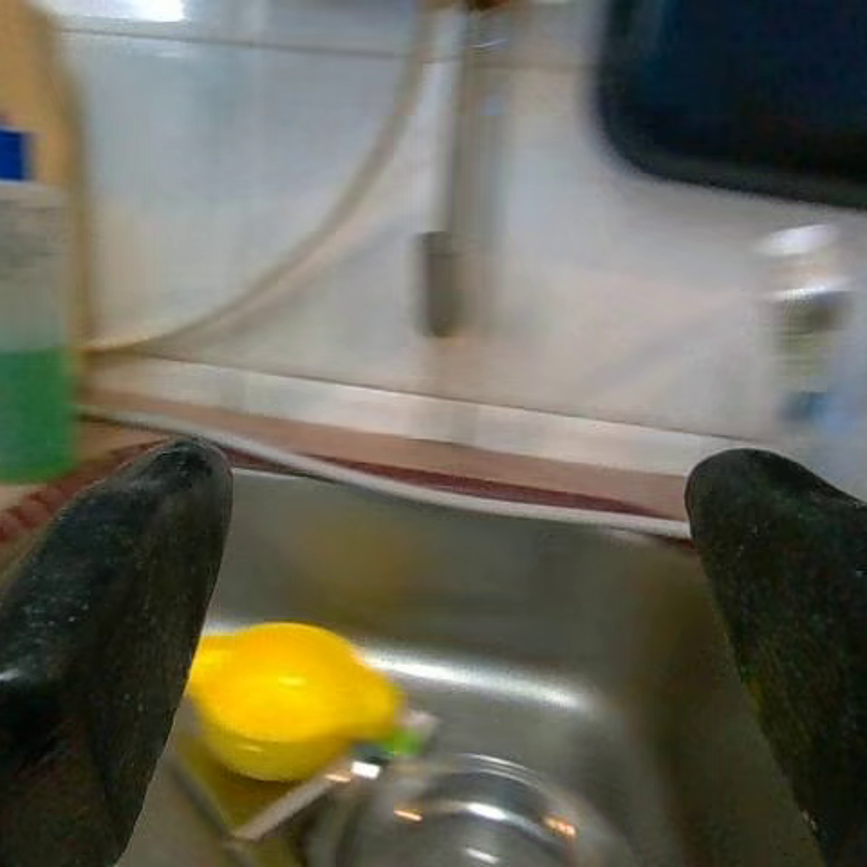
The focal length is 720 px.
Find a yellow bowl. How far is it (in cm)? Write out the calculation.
Pixel: (282, 694)
Endpoints: (203, 727), (369, 667)
Apparent size = √((369 - 203)² + (727 - 667)²) = 177 px
Physical size ≈ 10.9 cm
Depth = focal length · physical size / apparent size = 720 · 10.9 / 177 = 44.3 cm
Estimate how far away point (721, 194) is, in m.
0.508
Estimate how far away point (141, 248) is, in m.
0.572
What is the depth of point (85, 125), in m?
0.554
